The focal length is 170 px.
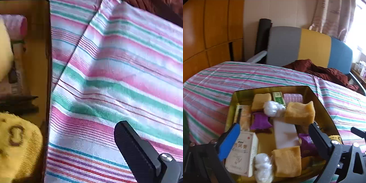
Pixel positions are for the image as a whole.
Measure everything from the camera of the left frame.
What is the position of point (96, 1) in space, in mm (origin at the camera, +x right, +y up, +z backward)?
(24, 221, -373)

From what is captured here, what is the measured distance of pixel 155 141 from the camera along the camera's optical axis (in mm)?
192

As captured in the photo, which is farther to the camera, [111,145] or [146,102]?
[146,102]

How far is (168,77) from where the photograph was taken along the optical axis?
267mm

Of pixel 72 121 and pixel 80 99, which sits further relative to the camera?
pixel 80 99

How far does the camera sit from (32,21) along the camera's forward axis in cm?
25.6

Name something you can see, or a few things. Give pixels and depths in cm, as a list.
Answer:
- fuzzy yellow toy [5,151]: 8.6 cm
- striped cloth [157,59]: 28.7 cm

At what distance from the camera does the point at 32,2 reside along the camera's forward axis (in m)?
0.229

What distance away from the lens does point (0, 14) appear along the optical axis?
0.233 m

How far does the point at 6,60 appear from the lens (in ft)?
0.548

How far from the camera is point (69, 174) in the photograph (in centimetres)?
14.9

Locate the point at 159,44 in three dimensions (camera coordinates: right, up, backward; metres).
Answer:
(0.148, 0.091, -0.320)

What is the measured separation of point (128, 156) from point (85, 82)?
146 mm

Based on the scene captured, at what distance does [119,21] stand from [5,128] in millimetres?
318

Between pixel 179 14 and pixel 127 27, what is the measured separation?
30.5cm

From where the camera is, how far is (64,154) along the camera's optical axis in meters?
0.163

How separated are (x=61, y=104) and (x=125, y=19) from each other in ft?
0.829

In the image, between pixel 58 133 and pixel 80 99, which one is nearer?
pixel 58 133
